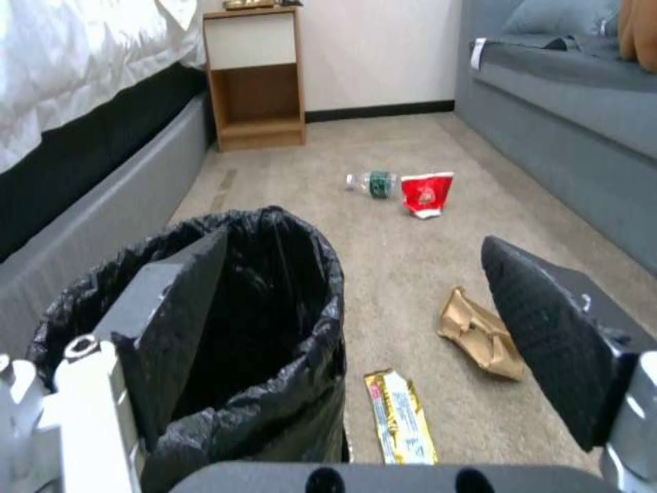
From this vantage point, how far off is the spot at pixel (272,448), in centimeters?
I'd estimate 22 cm.

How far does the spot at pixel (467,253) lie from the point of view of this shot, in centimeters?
Looks like 85 cm.

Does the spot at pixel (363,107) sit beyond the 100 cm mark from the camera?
Yes.

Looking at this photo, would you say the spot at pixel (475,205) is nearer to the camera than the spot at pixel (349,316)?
No.

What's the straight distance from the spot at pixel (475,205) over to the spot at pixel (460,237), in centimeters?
It comes to 18 cm.

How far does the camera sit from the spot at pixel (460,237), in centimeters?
I'd say 91 cm.

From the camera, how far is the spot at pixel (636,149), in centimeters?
73 cm from the camera.

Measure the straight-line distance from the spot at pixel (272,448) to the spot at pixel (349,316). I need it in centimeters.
Somewhere around 49 cm.

